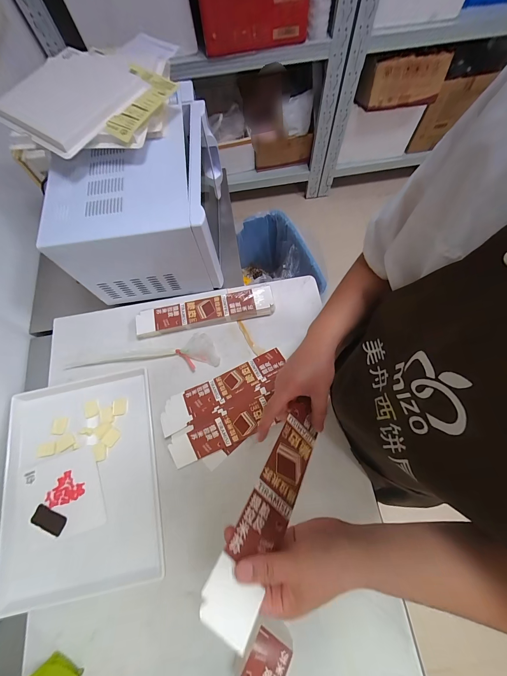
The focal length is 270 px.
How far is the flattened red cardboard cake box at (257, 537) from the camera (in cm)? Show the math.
Edges: (299, 396), (219, 637)
True span ~ 30.7 cm
Span in the image = sqrt((299 - 219)**2 + (637 - 396)**2) = 254 px
Depth = focal length * true span / span in the image = 270 * 30.7 / 254 = 32.6 cm
